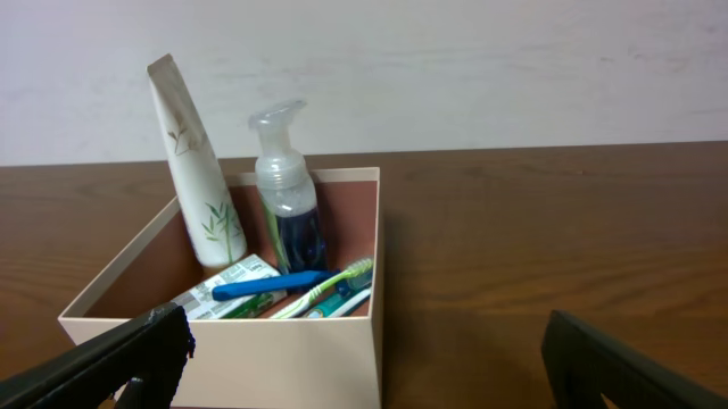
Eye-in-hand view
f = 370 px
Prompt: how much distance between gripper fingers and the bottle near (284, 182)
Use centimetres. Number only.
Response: 21.1

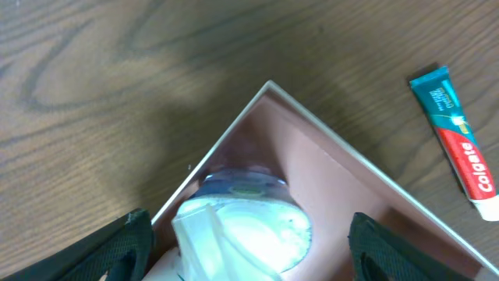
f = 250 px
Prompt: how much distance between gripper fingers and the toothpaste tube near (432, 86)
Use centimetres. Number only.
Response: 23.5

